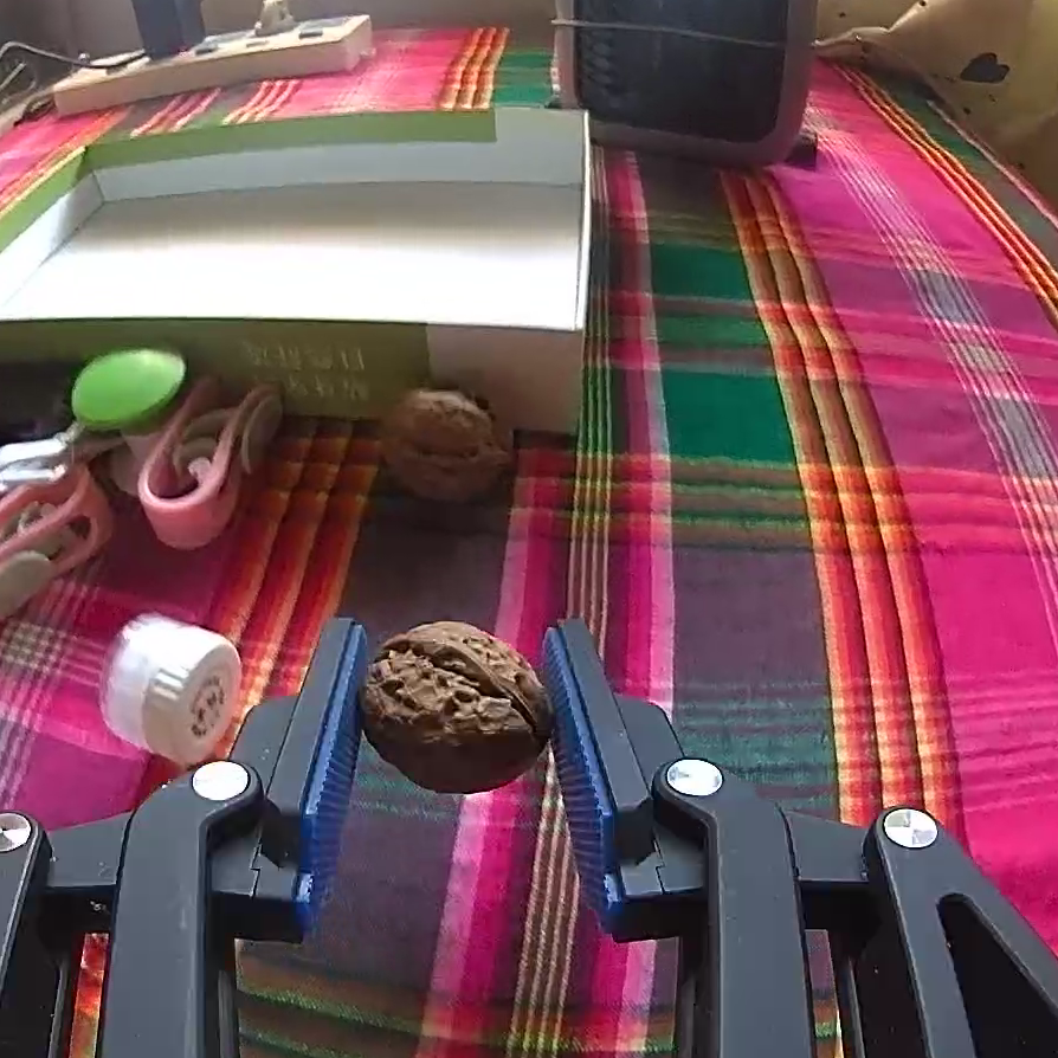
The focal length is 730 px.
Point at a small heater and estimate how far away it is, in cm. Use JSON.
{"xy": [690, 20], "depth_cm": 25.2}
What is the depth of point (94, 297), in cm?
26.0
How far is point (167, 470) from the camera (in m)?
0.172
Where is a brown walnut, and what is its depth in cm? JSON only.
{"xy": [456, 707], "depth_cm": 9.6}
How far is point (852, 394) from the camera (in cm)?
19.3
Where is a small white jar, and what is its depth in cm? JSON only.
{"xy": [169, 689], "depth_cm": 11.9}
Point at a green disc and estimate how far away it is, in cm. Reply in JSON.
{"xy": [128, 389], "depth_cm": 17.3}
